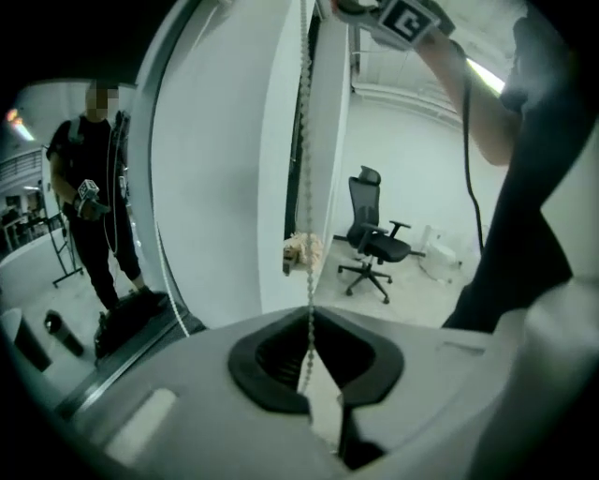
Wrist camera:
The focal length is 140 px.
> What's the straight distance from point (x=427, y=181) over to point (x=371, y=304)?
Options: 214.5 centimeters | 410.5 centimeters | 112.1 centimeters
214.5 centimeters
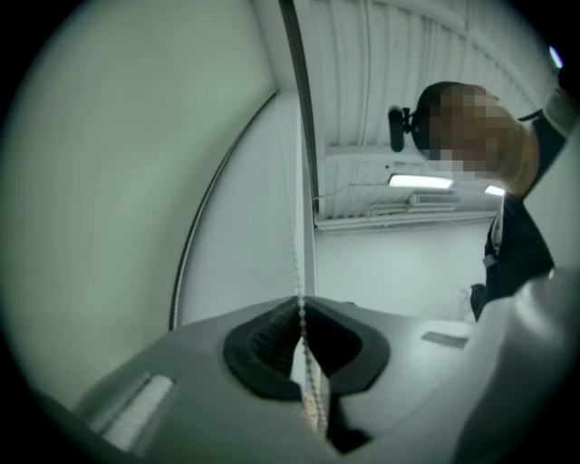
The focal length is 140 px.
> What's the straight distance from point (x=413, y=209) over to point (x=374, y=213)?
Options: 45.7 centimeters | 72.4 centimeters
72.4 centimeters
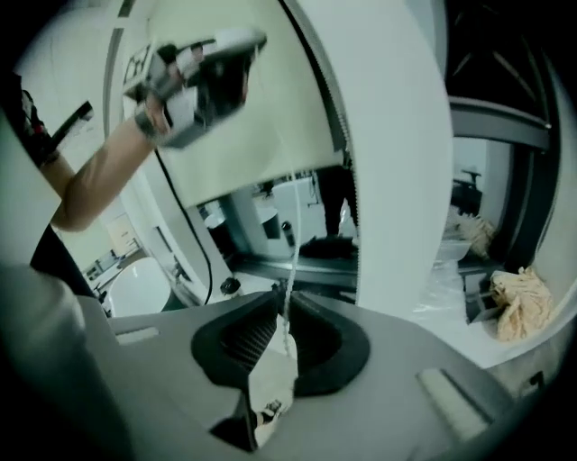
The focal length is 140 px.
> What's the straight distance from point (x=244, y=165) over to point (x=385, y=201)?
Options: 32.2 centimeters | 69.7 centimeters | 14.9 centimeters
32.2 centimeters
